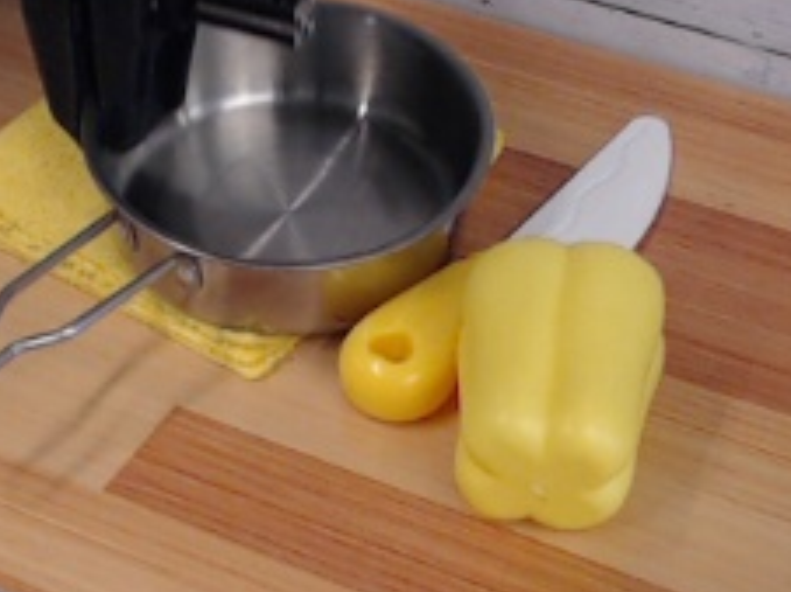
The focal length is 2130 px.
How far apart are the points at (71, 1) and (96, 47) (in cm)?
2.0
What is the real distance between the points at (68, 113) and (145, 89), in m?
0.026
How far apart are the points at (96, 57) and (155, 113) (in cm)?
2.0
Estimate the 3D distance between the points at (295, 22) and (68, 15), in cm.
5.7
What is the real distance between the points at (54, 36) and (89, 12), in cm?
1.8
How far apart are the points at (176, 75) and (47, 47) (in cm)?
3.5
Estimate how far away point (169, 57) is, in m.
0.519
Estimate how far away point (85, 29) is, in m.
0.510
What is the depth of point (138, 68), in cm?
49.5
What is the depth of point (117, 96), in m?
0.503
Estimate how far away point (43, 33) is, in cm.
49.9
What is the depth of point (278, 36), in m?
0.485
